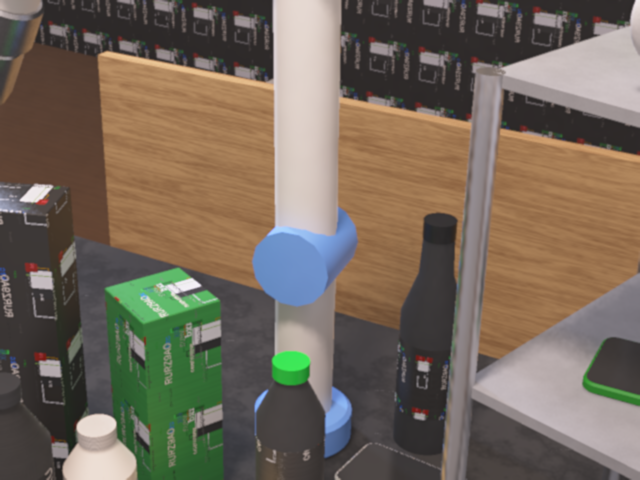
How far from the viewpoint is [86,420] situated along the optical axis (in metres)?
0.864

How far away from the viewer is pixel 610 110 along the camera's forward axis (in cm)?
60.1

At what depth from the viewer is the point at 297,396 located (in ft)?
2.849

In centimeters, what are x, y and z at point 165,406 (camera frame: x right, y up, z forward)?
(-12.7, -13.7, 91.0)

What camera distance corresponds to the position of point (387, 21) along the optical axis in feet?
13.269

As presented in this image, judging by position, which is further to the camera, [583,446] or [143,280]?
[143,280]

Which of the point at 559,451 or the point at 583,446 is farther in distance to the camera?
the point at 559,451

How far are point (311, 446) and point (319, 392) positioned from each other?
5.56 inches

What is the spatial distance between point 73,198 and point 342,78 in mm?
1233

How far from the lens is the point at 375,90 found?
4.180 m

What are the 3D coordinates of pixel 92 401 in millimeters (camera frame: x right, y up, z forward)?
(-229, -162, 1108)

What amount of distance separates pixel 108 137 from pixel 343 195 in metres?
0.374

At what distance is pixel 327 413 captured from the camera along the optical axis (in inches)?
40.87

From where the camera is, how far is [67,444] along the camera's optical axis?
91.7cm

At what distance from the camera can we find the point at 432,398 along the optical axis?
1013 millimetres

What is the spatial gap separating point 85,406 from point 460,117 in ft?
10.492

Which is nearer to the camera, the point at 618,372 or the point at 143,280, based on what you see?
the point at 618,372

